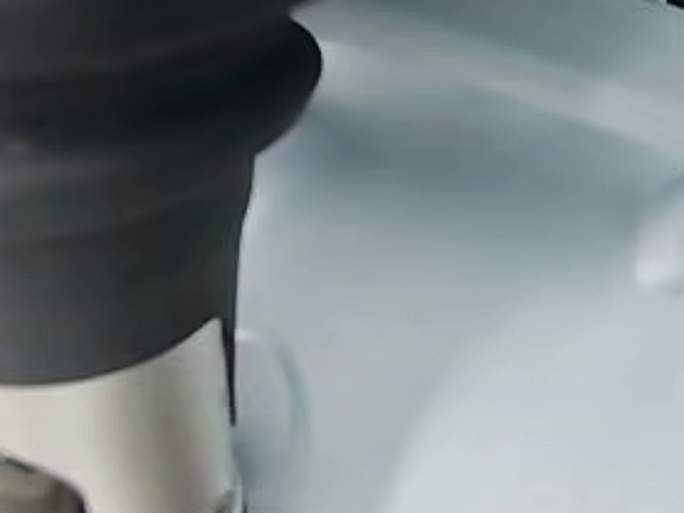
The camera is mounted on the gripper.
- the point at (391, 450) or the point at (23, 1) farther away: point at (391, 450)
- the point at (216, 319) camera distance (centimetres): 7
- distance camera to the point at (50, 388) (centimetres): 7
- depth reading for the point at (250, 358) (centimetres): 11
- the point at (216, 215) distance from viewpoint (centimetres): 6
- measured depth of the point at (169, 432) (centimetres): 8
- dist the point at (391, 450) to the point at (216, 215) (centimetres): 6
